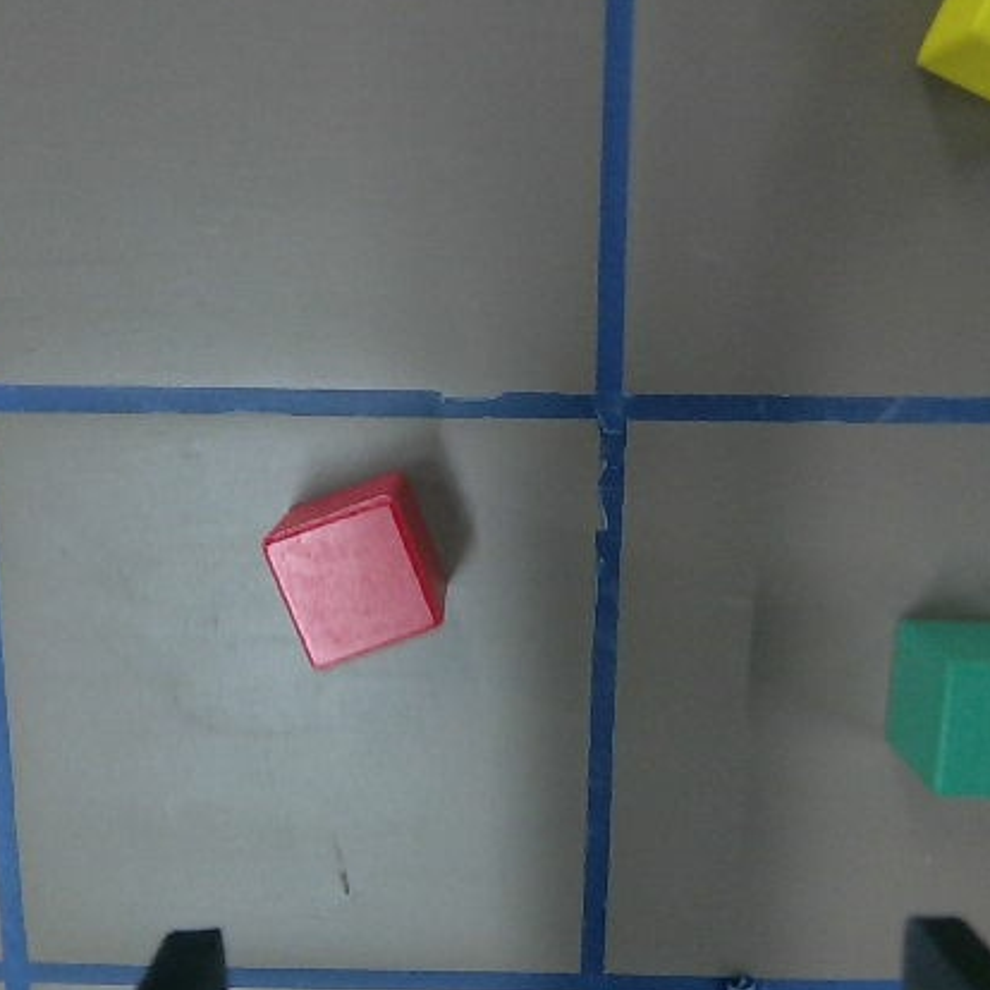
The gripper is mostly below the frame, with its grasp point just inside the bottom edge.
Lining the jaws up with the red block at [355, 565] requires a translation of 5.2cm left and 2.8cm up.
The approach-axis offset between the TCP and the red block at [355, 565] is 22.2cm.
